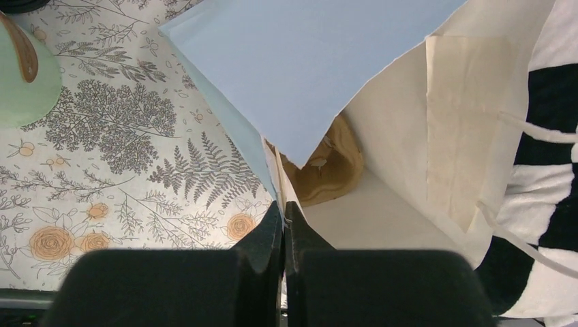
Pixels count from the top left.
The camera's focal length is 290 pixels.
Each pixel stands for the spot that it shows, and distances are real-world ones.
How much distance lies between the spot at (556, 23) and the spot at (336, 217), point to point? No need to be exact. Approx. 18 in
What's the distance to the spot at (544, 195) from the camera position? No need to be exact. Approx. 17 in
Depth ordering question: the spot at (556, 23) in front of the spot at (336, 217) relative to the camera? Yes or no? No
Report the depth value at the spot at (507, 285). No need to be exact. Approx. 19 in
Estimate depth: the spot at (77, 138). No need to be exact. Approx. 13 in
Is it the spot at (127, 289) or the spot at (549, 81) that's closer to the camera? The spot at (127, 289)
